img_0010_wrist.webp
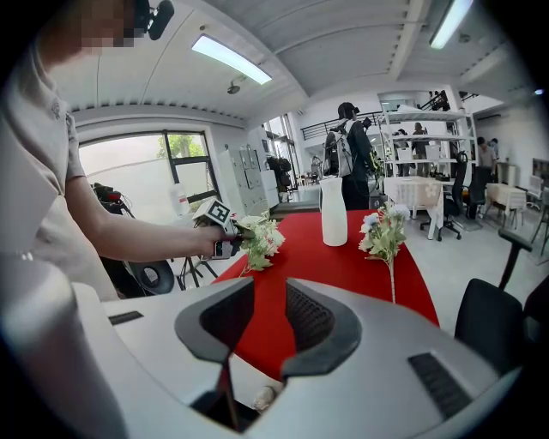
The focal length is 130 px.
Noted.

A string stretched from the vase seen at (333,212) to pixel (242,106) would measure 3.478 m.
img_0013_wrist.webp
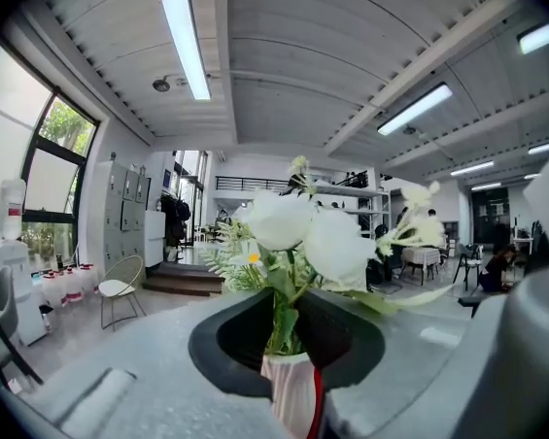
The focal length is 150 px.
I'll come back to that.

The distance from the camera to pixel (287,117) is 2.170 m.
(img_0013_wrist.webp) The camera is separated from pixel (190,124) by 2.308 m.
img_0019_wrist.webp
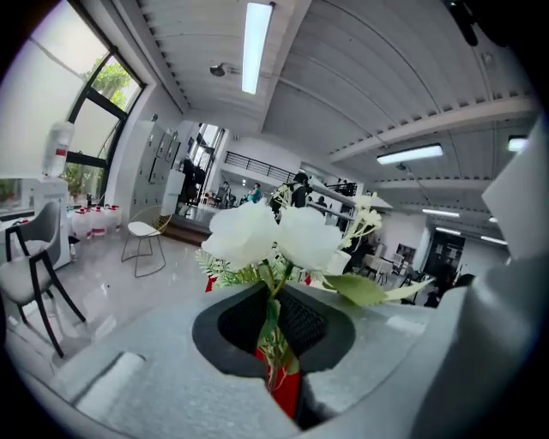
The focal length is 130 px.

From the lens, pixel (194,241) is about 2.181 m away.
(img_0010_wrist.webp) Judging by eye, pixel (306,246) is 0.496 m from the camera.
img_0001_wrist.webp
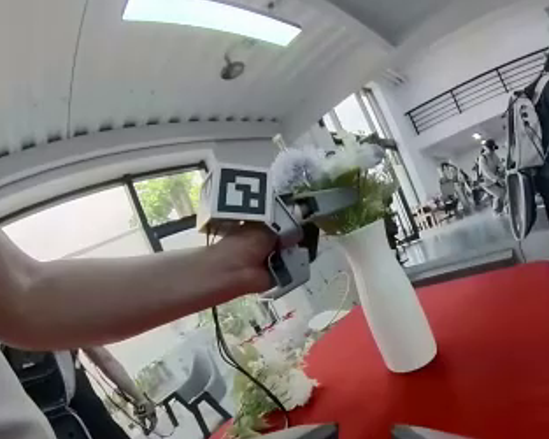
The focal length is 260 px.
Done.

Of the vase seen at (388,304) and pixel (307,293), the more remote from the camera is pixel (307,293).
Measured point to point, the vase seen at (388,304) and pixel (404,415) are 0.156 m apart.
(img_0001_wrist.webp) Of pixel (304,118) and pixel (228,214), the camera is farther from pixel (304,118).
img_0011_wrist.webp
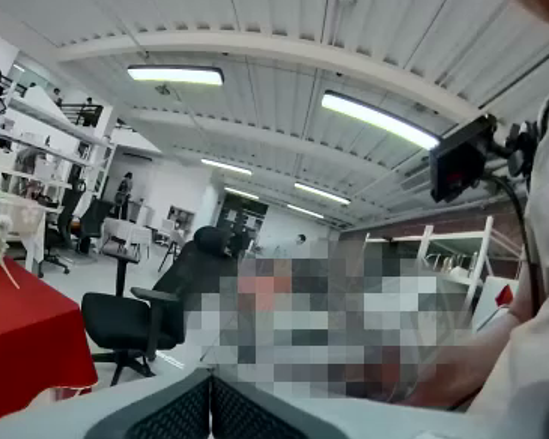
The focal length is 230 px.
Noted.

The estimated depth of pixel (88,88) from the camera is 2.753 m.
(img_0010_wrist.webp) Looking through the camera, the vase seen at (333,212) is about 0.409 m away.
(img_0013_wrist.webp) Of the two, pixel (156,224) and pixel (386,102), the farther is pixel (156,224).
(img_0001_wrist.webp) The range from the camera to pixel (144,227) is 2.895 m.
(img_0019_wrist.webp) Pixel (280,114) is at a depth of 2.132 m.
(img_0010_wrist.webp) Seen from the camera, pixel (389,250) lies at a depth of 0.271 m.
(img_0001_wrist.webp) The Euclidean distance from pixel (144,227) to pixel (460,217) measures 6.135 m.
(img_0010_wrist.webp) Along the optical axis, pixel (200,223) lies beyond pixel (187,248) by 0.061 m.
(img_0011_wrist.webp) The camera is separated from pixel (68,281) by 1.732 m.
